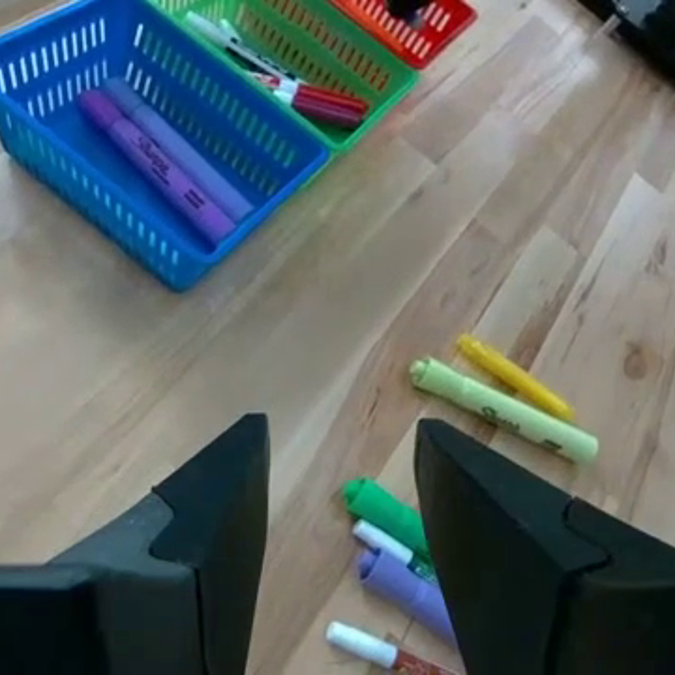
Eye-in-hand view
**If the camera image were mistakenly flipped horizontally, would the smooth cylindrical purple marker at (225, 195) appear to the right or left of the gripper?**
right

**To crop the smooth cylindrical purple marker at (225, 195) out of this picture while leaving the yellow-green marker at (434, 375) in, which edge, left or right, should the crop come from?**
left

